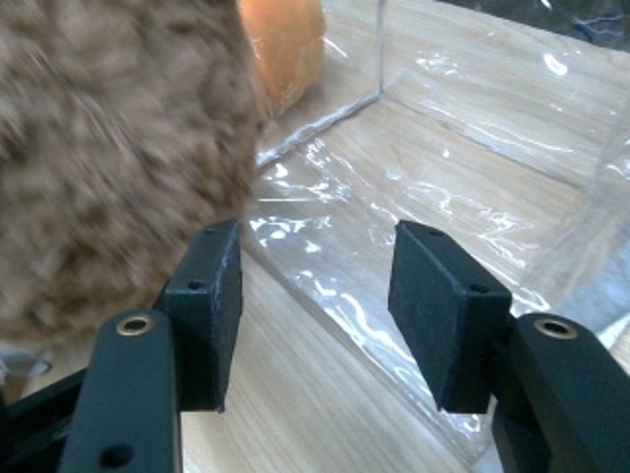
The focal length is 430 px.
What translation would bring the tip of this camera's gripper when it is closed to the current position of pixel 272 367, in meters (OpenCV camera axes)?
(-0.021, 0.064, 0.118)

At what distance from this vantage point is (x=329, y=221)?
0.299 m

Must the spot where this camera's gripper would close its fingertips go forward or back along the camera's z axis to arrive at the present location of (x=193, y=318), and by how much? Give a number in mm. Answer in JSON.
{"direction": "back", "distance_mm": 41}

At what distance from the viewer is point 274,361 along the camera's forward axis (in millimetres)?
233

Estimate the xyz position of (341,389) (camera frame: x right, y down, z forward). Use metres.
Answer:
(0.013, 0.078, 0.221)

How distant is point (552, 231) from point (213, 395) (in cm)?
26.4

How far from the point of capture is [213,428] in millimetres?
210

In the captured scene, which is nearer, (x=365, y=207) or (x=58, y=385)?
(x=58, y=385)

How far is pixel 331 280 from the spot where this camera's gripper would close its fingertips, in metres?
0.155

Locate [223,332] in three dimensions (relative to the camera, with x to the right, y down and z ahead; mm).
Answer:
(-17, 18, 78)

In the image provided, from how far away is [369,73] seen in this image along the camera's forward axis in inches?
16.80

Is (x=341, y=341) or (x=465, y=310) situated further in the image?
(x=341, y=341)

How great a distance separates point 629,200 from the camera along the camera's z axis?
0.293 metres

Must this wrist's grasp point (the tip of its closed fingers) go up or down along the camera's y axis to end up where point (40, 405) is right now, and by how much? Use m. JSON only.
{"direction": "down", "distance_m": 0.019}

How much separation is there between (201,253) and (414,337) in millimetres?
48

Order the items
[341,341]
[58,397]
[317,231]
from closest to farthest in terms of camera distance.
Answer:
[58,397] < [341,341] < [317,231]

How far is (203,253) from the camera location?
8.6 centimetres

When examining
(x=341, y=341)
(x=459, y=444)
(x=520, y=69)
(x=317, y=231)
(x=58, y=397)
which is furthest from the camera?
(x=520, y=69)

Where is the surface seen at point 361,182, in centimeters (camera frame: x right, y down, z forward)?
(3.3, -4.0, 32.3)

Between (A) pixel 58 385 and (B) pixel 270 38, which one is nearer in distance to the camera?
(A) pixel 58 385

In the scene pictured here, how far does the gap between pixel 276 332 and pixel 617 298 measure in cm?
17.9

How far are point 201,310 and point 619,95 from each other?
1.375ft

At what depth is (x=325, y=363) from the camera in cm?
23.0

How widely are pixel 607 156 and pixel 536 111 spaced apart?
6.7cm

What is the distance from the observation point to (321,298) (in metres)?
0.258

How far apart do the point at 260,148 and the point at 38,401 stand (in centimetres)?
31.8

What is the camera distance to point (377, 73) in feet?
1.396
